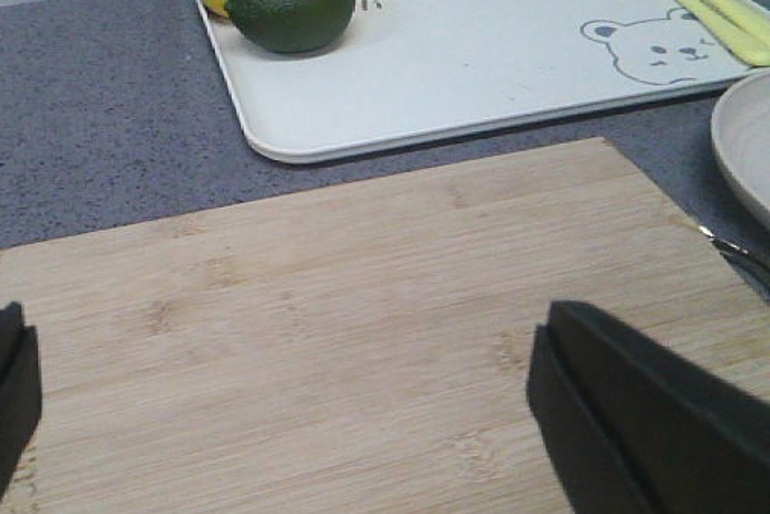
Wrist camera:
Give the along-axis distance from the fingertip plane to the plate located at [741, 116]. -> 12.0 in
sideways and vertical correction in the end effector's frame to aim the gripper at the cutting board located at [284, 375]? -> right by 0.1 in, down by 3.8 in
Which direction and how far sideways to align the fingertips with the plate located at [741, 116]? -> right by 10.2 in
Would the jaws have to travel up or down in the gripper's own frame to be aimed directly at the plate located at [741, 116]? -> down
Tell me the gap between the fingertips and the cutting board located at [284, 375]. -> 6.9 in
